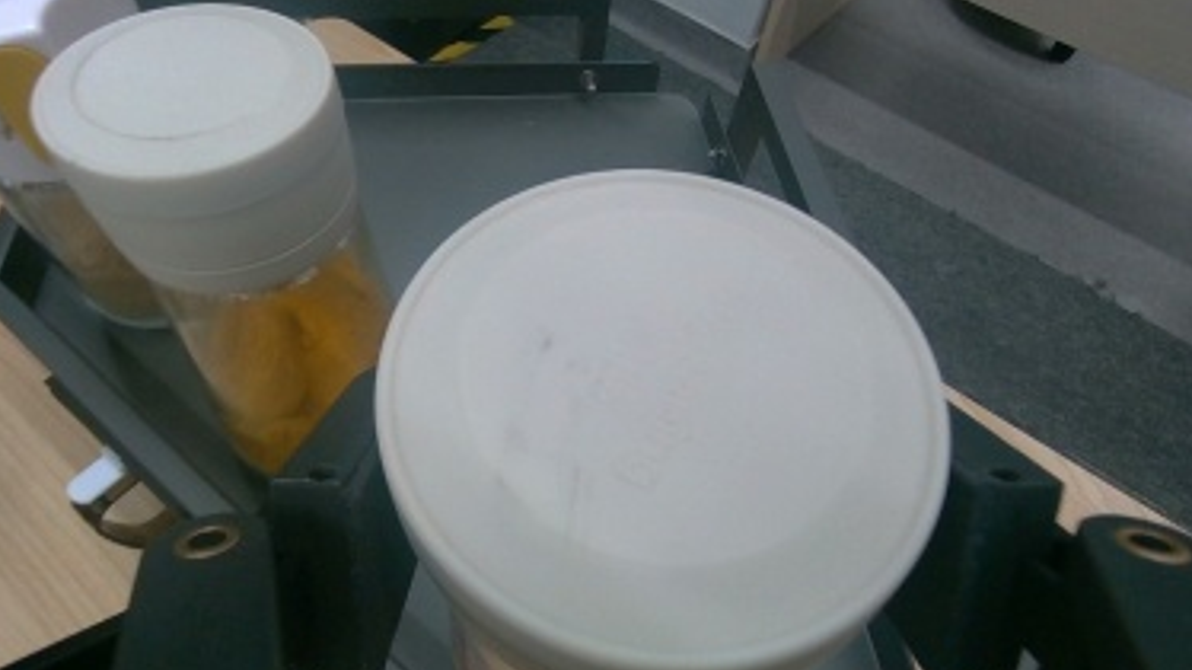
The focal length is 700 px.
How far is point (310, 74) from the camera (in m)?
0.129
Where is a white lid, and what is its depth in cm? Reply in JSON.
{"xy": [189, 116], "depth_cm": 12.2}
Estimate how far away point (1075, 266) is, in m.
1.249
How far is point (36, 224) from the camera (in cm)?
19.3
